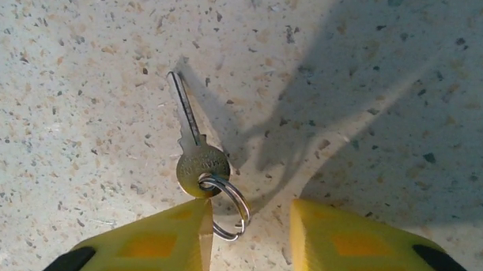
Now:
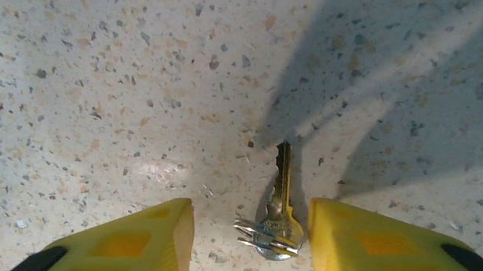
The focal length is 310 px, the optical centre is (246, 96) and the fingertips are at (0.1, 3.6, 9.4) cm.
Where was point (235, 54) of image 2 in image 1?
out of view
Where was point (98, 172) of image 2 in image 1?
[35, 114]
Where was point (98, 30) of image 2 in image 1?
out of view
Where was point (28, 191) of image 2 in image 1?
out of view
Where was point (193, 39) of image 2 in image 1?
out of view
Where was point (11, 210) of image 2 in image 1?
out of view
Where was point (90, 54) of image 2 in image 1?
[9, 2]
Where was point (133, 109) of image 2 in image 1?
[50, 50]
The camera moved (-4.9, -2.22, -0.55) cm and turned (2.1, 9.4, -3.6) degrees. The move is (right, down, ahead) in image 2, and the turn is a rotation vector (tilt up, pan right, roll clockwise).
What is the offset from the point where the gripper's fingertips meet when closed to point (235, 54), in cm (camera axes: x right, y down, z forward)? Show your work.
Match in image 1: out of view, so can't triangulate
Estimated depth ≈ 9.4 cm
Right of the camera = (x - centre x) × depth / focal length = (235 - 246) × 9.4 / 310 = -0.3 cm
Down from the camera = (y - centre y) × depth / focal length = (54 - 96) × 9.4 / 310 = -1.3 cm
From the fingertips = (right, down, depth) - fingertips = (-0.3, -1.3, 9.4) - (0.1, 3.6, 9.4) = (-0.4, -4.9, 0.0) cm
Between the fingers? no
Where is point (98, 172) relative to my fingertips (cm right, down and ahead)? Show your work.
Match in image 1: (35, 114)
Lens distortion: small
Corrected for the turn = (35, 114) rotated by (-2.1, -9.4, 3.6) degrees = (-51, 112)
Parallax in x = -51 - 98 = -149 px
Pixels from centre = -51 - 246 = -297 px
Depth = (focal length × move right - pixels from centre × move ahead) / parallax = (310 × (-4.9) - (-297) × (-0.55)) / (-149) = (-1519 - 163.35) / (-149) = -1682.35 / (-149) = 11.3 cm
Right of the camera = (x - centre x) × depth / focal length = (98 - 246) × 11.3 / 310 = -5.4 cm
Down from the camera = (y - centre y) × depth / focal length = (172 - 96) × 11.3 / 310 = 2.8 cm
From the fingertips = (right, down, depth) - fingertips = (-5.4, 2.8, 11.3) - (0.1, 3.6, 9.4) = (-5.5, -0.8, 1.9) cm
Between the fingers? no
